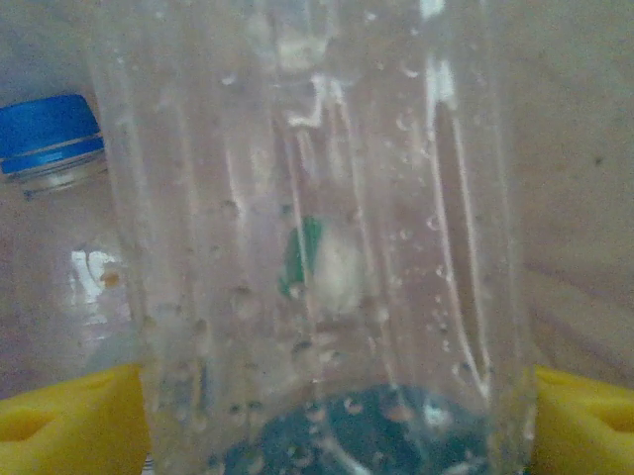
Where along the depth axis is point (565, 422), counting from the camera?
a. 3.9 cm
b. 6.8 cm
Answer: b.
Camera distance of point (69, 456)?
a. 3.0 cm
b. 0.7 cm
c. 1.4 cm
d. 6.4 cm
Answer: d.
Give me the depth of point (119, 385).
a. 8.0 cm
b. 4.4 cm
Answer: a.
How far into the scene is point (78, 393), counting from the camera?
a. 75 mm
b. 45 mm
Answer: a.
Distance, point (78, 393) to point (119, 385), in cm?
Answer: 0.7 cm
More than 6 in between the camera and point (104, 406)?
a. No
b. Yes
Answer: a.
